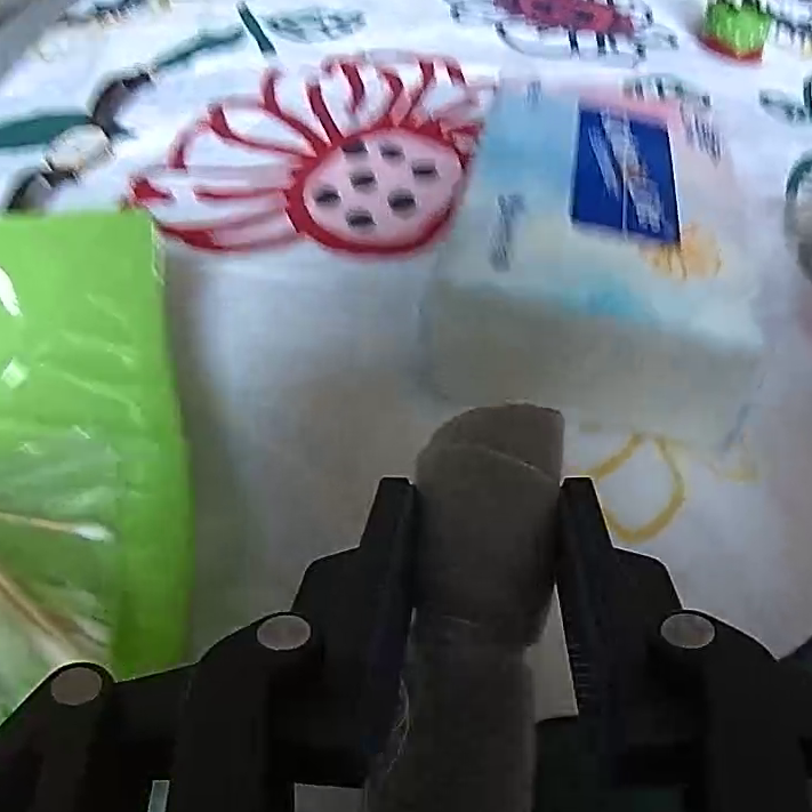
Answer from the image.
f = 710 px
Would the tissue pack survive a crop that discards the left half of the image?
yes
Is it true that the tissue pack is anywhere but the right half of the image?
no
